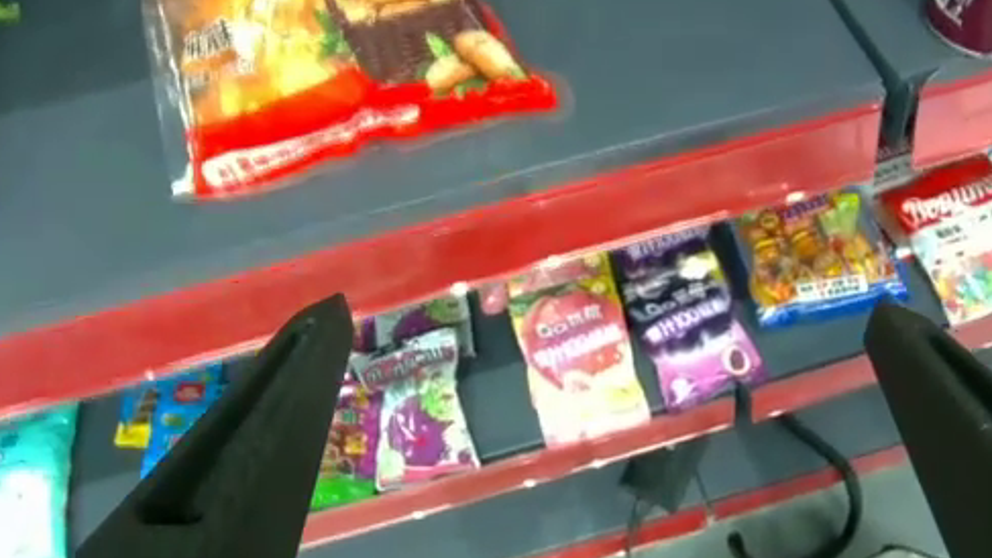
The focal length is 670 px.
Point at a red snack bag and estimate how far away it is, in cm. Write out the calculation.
Pixel: (316, 64)
Opposite edges: (160, 89), (501, 32)
Size in pixels = √((501 − 160)² + (89 − 32)²) = 346 px
Real size ≈ 15.9 cm
Distance from the camera = focal length × real size / size in pixels = 670 × 15.9 / 346 = 30.8 cm
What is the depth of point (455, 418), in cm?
67.1
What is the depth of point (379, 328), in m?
0.734
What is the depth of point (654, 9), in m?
0.348
